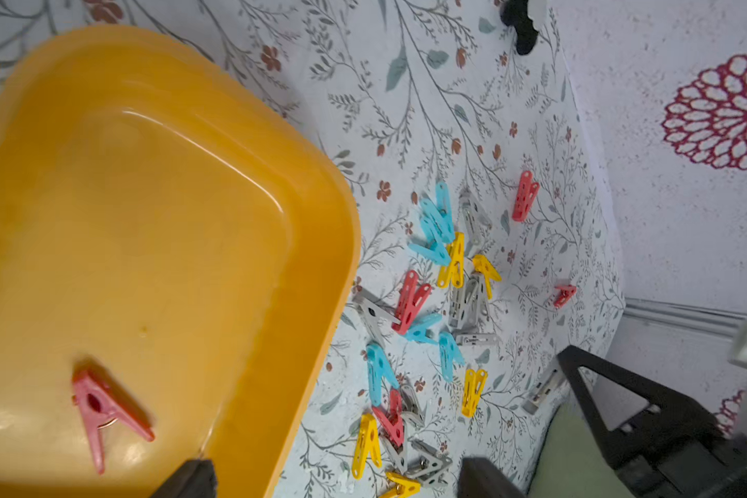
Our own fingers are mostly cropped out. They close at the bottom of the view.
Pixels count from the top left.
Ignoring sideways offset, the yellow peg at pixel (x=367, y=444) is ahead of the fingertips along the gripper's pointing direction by 16 centimetres.
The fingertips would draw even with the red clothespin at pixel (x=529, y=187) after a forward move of 37 centimetres.
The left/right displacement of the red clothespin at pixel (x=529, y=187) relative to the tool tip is 23 centimetres to the right.
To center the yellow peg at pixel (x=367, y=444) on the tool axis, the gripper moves 2 centimetres to the right and 18 centimetres down.
